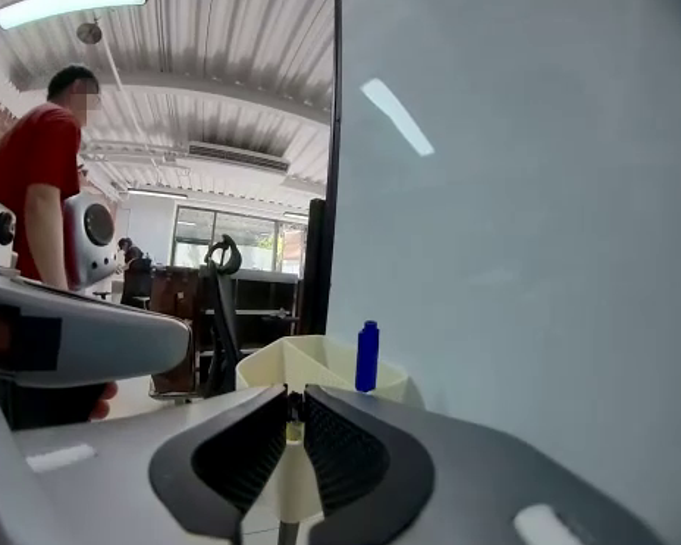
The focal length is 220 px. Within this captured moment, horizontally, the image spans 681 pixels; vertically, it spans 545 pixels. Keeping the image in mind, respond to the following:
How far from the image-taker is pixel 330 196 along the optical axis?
0.270 metres

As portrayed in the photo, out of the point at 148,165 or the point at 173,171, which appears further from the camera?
the point at 173,171

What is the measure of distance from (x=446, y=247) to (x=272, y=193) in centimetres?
421.0

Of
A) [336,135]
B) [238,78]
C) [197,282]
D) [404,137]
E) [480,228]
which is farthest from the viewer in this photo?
[238,78]

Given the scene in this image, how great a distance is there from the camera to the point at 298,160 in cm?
318.4

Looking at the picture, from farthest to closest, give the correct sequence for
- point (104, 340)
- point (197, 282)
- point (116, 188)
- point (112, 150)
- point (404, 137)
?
point (116, 188) → point (112, 150) → point (197, 282) → point (404, 137) → point (104, 340)

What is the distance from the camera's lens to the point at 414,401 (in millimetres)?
154

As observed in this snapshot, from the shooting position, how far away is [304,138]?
8.648 feet

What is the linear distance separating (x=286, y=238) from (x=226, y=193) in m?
1.483

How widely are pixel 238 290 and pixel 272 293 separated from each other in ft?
0.871

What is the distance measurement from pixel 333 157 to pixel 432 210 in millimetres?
169

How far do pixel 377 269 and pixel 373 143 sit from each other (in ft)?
0.442

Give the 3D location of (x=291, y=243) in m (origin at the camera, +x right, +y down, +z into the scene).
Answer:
(-0.939, -0.573, 4.167)

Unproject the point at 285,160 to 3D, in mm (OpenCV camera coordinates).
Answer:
(-733, -1573, 2851)

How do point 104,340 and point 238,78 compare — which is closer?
point 104,340

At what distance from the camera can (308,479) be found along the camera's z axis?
10.9cm

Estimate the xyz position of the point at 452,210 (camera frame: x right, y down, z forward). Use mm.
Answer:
(80, -43, 151)

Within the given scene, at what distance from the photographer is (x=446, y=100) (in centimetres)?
15.2

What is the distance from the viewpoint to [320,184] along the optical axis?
3963 mm

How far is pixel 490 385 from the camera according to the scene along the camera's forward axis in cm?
11.6

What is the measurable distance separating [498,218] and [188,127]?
3.323m

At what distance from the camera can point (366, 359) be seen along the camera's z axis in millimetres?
132

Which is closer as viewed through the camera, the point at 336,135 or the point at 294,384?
the point at 294,384
